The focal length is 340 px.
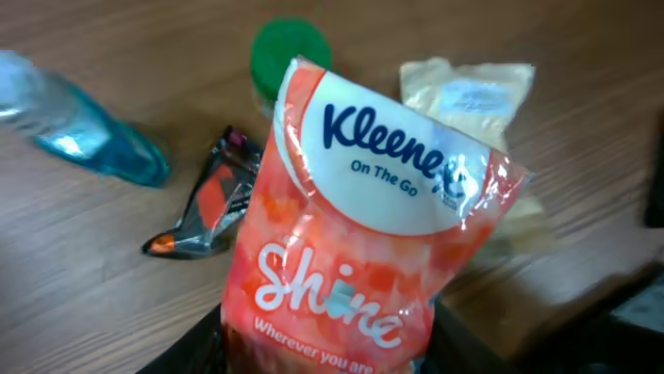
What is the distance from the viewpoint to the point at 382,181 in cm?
6.4

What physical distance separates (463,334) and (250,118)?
0.312 metres

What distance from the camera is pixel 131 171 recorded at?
0.241 m

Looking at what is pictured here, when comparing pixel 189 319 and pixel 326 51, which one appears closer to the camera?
pixel 326 51

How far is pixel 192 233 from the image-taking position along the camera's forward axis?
0.973 feet

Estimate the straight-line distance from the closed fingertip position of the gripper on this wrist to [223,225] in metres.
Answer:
0.233

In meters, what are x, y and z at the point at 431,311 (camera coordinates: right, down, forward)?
(0.020, 0.025, 0.070)

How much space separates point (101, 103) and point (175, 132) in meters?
0.072

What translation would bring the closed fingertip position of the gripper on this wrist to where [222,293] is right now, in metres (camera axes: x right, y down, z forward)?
(-0.105, 0.067, 0.226)

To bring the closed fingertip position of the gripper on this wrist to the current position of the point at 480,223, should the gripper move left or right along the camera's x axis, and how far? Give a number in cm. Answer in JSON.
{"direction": "right", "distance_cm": 3.0}

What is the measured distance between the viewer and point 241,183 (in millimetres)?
313

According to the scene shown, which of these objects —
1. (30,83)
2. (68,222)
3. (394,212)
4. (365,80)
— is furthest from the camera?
(365,80)

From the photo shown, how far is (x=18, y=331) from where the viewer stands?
28.5cm

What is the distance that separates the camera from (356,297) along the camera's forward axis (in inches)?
2.58

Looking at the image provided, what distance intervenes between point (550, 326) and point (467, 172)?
0.433 meters

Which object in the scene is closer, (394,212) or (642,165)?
(394,212)

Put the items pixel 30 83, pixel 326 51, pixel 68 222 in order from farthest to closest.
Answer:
1. pixel 68 222
2. pixel 326 51
3. pixel 30 83

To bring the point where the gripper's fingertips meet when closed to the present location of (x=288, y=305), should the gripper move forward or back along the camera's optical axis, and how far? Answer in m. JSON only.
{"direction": "back", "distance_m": 0.029}

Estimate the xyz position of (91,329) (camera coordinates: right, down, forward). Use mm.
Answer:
(-215, 126, 296)

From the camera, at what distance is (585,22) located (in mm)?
445

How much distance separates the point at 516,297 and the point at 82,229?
455 mm

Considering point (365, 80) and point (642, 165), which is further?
point (642, 165)

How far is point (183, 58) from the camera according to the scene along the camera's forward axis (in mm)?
333

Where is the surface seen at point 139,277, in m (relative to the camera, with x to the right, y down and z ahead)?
(-0.178, 0.082, 0.307)

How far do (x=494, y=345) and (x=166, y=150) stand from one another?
40.6 centimetres

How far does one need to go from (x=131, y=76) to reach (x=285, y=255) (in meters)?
0.338

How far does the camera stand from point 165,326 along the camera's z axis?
0.309 m
